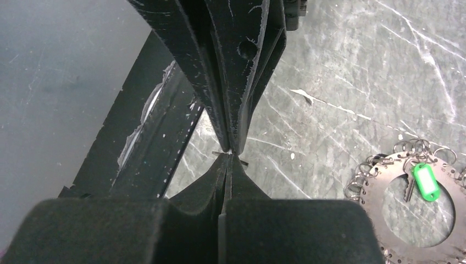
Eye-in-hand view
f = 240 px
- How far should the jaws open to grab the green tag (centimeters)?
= 2.2
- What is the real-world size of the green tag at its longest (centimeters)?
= 4.8
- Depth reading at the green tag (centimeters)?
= 28.7
